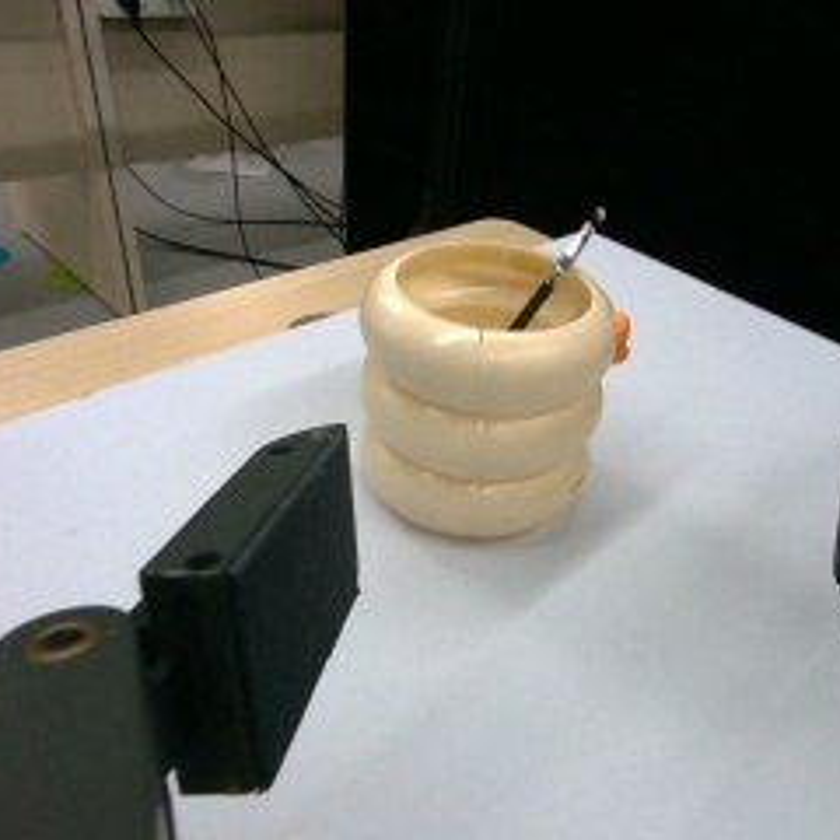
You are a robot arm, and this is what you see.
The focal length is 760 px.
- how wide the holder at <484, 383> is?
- 9.2cm.
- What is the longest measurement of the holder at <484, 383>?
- 13.0cm.
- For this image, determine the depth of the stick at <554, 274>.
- 32.4cm.
